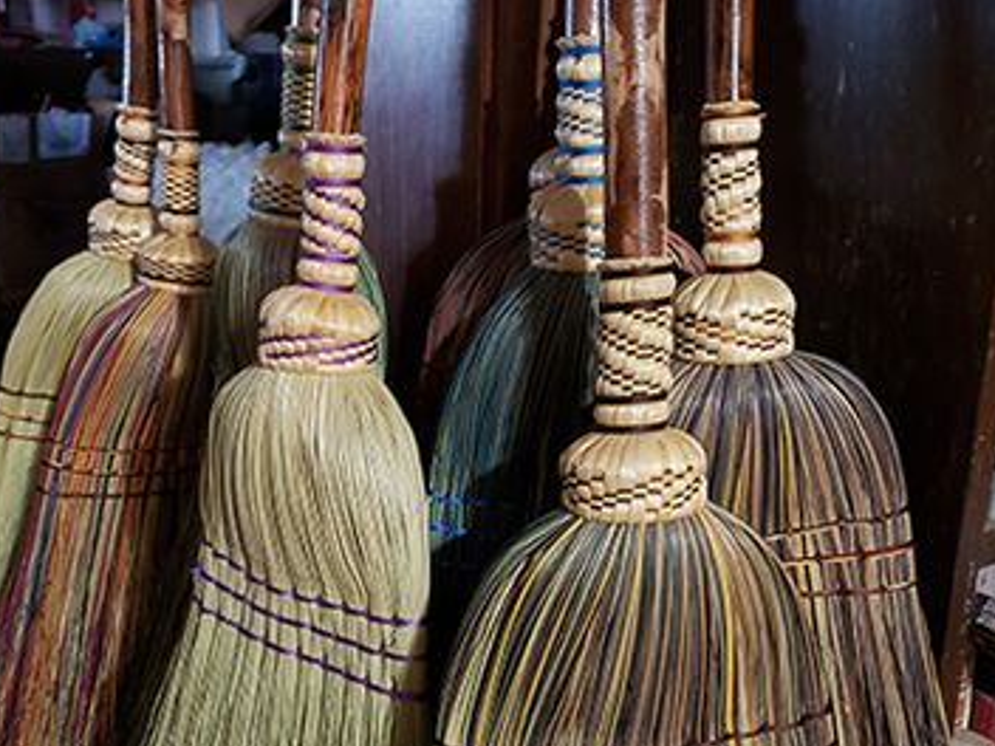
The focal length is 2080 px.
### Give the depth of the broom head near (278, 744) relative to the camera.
104.4 cm

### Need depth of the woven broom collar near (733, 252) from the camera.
98.3 cm

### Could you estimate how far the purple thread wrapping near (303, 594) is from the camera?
102.2 cm

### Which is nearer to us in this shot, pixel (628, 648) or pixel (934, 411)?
pixel (628, 648)

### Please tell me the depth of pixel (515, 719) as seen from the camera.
90.1 cm

